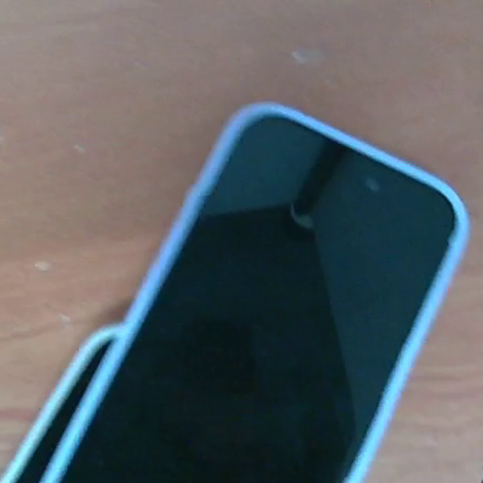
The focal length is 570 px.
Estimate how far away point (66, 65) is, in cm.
18.1
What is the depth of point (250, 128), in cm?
16.3
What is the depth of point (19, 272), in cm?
18.3
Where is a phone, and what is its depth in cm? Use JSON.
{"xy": [209, 466], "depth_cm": 15.1}
